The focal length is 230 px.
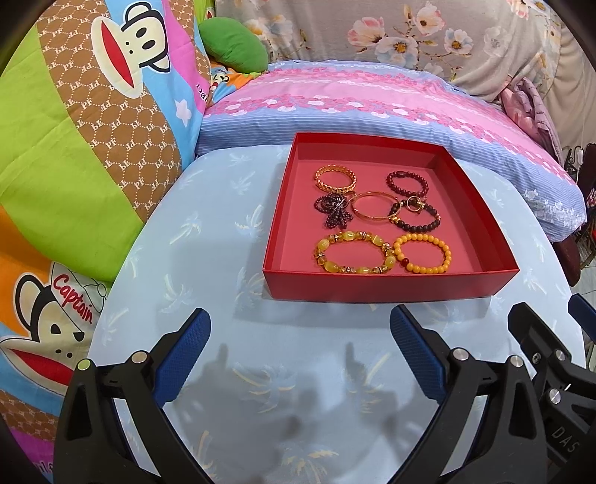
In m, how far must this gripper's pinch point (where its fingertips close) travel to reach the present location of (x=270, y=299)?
0.078

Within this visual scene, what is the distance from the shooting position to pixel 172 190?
1.070 feet

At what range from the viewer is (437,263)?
0.693ft

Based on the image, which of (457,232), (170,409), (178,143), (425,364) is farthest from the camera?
(178,143)

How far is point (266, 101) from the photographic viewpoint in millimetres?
463

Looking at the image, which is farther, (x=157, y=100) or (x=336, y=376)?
(x=157, y=100)

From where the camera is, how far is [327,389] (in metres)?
0.149

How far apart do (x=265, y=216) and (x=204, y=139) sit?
30.6cm

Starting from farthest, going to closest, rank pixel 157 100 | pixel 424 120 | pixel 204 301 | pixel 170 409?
pixel 424 120 → pixel 157 100 → pixel 204 301 → pixel 170 409

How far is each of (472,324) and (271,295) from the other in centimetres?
20.1

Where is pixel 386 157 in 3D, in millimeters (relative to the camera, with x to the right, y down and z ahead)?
(139, -133, 324)

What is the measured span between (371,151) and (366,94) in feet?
1.109

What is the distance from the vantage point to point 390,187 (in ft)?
0.969

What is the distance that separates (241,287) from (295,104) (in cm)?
41.7

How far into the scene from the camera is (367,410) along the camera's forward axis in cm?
13.5

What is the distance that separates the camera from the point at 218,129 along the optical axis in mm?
421

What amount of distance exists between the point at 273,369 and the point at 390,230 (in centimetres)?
18.9

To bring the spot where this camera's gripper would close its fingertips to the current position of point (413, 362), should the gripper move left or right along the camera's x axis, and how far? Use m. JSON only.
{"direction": "right", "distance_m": 0.051}

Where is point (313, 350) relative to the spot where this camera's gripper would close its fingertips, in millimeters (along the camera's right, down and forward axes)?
(13, 53, 41)

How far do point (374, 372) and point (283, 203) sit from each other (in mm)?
180

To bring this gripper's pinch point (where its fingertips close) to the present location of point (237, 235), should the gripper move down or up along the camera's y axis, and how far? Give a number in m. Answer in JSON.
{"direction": "up", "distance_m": 0.042}

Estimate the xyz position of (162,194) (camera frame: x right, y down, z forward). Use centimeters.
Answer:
(-22.1, -7.7, 32.1)

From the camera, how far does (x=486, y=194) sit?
286 millimetres

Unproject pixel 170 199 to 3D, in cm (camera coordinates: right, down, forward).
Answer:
(-19.6, -6.5, 31.0)

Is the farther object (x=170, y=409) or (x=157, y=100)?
(x=157, y=100)

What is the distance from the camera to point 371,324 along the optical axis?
0.181m

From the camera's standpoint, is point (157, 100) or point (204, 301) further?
point (157, 100)
